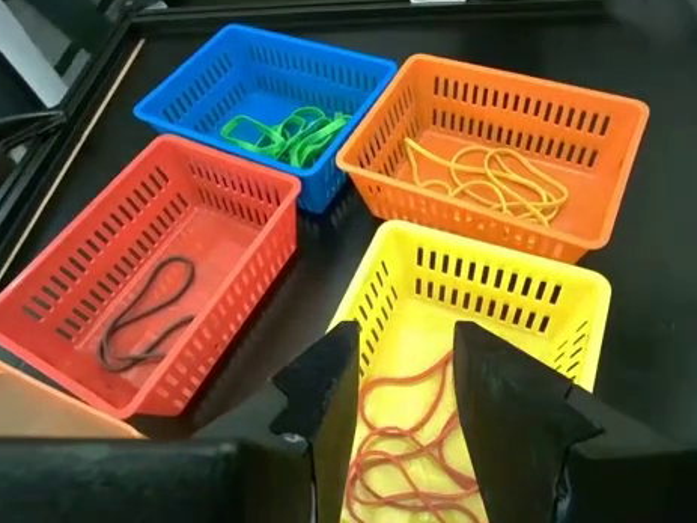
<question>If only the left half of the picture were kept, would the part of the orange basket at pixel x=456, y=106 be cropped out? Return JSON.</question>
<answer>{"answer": "yes"}</answer>
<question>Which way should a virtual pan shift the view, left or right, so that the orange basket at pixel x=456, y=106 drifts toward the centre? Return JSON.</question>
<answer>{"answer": "right"}</answer>
